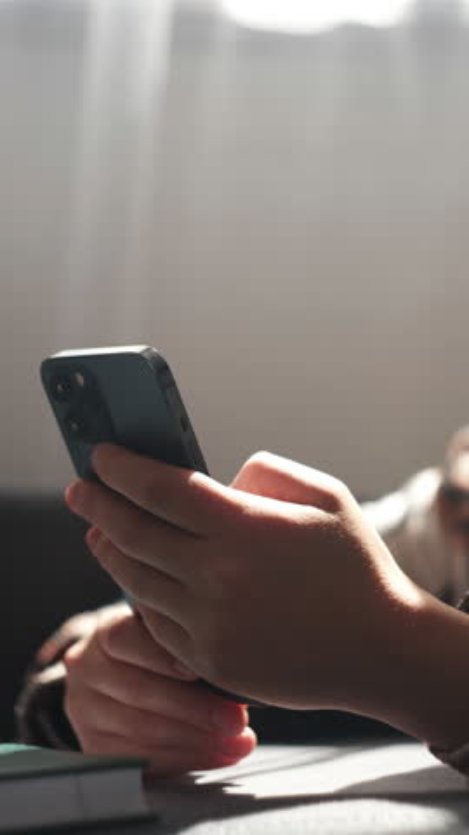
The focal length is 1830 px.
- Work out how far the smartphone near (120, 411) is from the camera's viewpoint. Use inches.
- 25.8in
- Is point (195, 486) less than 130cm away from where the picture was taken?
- yep
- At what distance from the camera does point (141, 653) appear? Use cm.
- 72.8cm
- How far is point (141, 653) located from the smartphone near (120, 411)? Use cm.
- 12.0cm
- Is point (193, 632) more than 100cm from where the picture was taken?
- nope
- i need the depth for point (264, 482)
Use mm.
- 650mm
